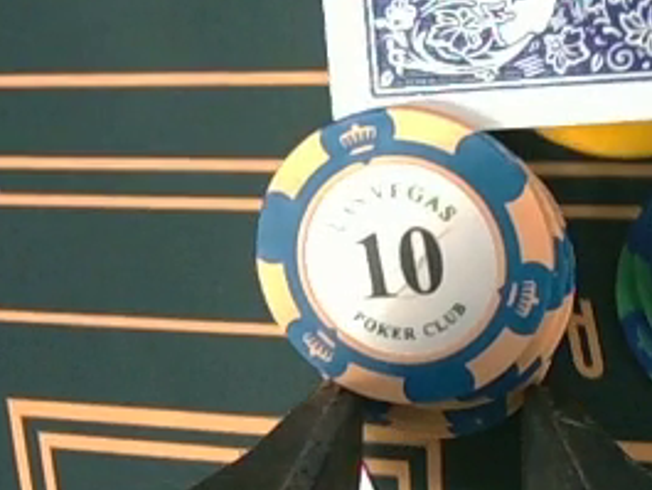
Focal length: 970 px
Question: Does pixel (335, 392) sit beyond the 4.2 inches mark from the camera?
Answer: Yes.

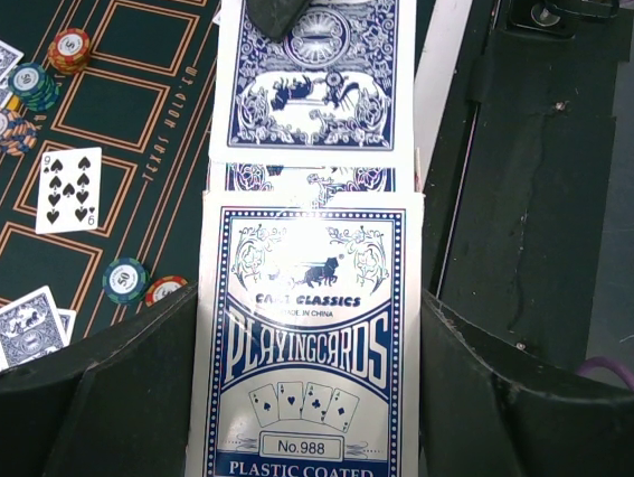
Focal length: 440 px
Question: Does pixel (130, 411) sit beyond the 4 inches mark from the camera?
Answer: No.

